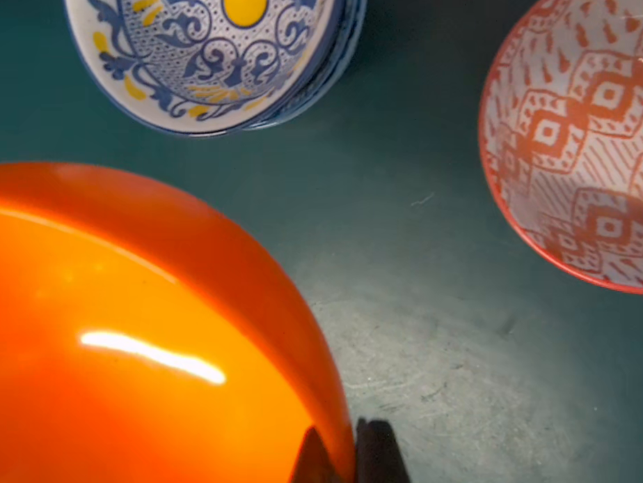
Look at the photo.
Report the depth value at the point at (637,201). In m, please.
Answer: around 0.210 meters
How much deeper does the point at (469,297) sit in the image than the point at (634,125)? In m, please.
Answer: around 0.041 meters
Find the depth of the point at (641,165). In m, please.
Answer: around 0.212 meters
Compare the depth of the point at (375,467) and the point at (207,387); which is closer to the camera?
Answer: the point at (375,467)
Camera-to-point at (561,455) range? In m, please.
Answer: around 0.248 meters
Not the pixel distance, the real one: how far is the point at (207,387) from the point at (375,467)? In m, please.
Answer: around 0.068 meters
